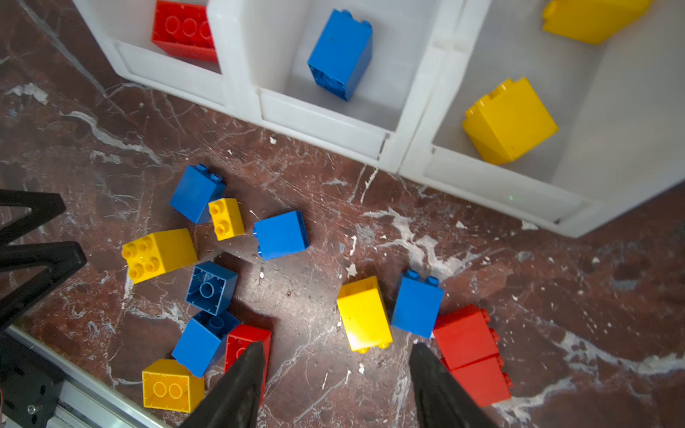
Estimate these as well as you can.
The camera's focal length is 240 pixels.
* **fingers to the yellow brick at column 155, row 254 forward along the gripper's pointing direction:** 0.096 m
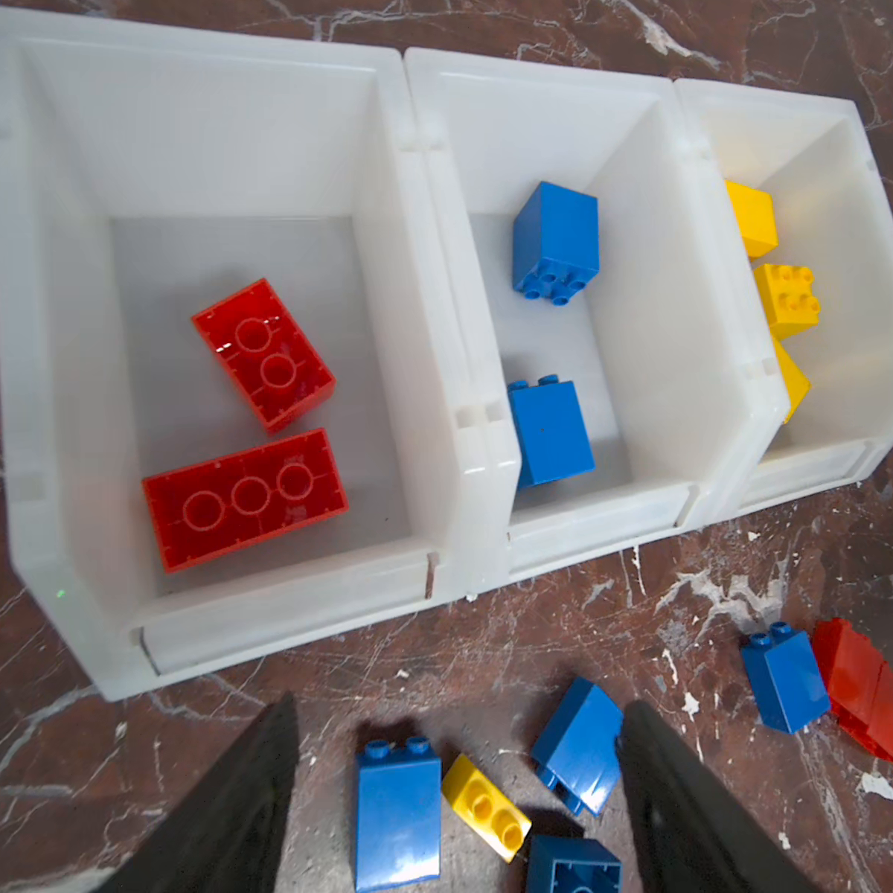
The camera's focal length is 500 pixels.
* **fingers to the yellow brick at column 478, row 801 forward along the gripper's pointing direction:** 0.051 m
